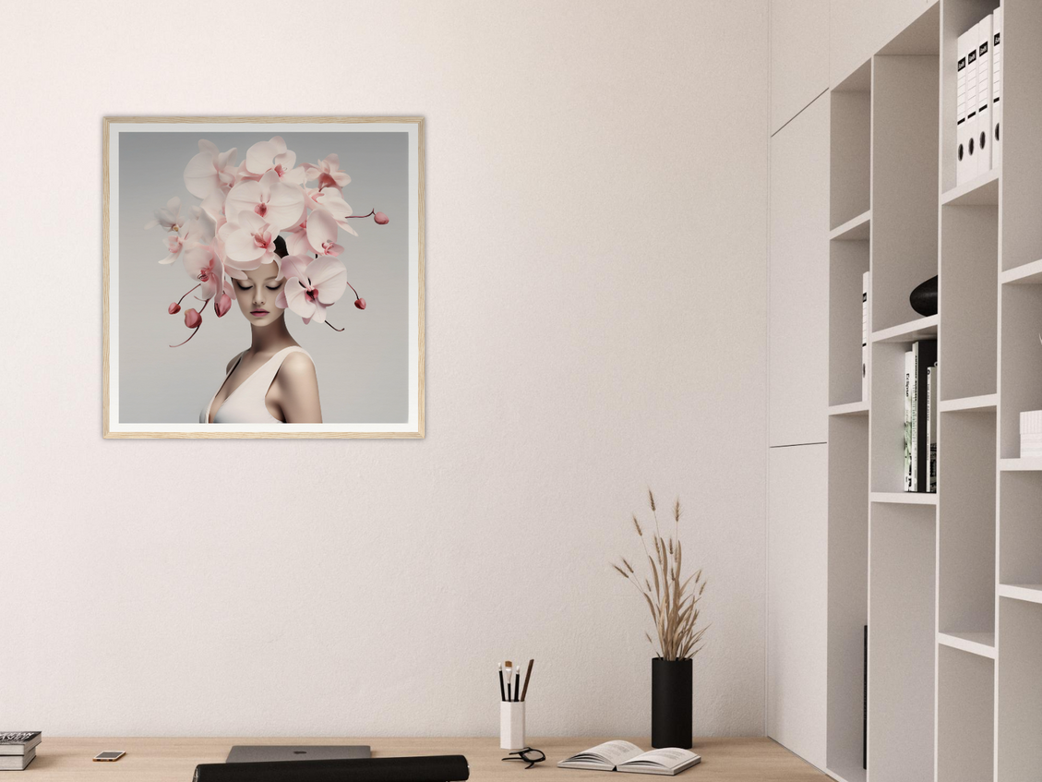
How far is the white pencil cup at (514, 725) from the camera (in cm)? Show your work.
Endpoints: (513, 701), (513, 750)
Actual size ≈ 11.2 cm
Apparent size = 750 − 701 = 49 px
Focal length ≈ 1230 px
Depth = focal length × actual size ÷ apparent size = 1230 × 11.2 ÷ 49 = 281.1 cm
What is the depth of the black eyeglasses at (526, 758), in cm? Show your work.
Endpoints: (502, 762), (546, 756)
Actual size ≈ 9.5 cm
Apparent size = √((546 − 502)² + (762 − 756)²) = 44 px
Depth = focal length × actual size ÷ apparent size = 1230 × 9.5 ÷ 44 = 265.6 cm
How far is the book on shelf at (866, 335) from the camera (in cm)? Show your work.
Endpoints: (866, 271), (866, 400)
Actual size ≈ 24.8 cm
Apparent size = 400 − 271 = 129 px
Depth = focal length × actual size ÷ apparent size = 1230 × 24.8 ÷ 129 = 236.5 cm
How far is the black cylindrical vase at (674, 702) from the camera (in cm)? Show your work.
Endpoints: (674, 659), (673, 747)
Actual size ≈ 19.7 cm
Apparent size = √((674 − 673)² + (747 − 659)²) = 88 px
Depth = focal length × actual size ÷ apparent size = 1230 × 19.7 ÷ 88 = 275.4 cm
